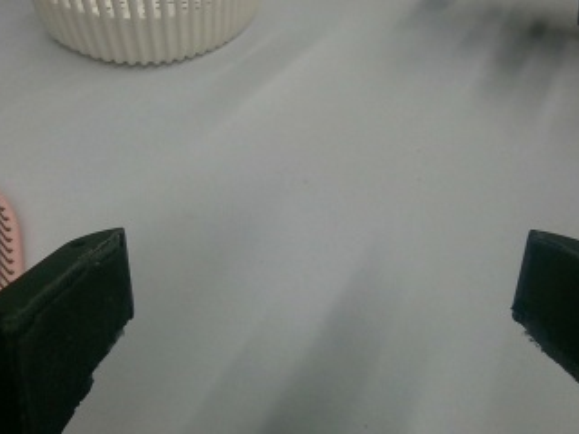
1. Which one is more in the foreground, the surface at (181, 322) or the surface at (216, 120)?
surface at (181, 322)
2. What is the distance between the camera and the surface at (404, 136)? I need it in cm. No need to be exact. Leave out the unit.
23
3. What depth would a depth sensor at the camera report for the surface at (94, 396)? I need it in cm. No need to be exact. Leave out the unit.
13
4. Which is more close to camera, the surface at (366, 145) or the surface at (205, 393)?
surface at (205, 393)
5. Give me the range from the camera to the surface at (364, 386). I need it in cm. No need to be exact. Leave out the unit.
14
